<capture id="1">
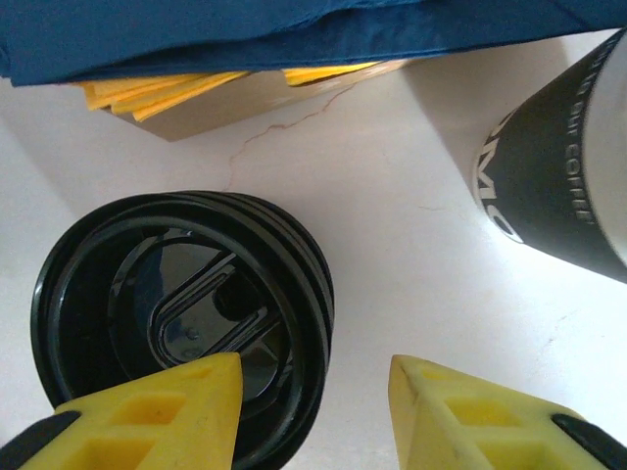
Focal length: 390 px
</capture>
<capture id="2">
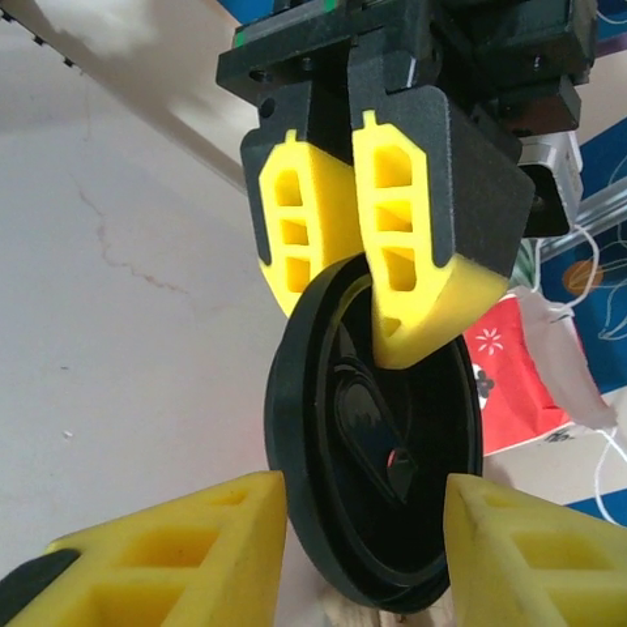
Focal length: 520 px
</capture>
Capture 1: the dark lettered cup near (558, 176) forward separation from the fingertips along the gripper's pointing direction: 3.0 cm
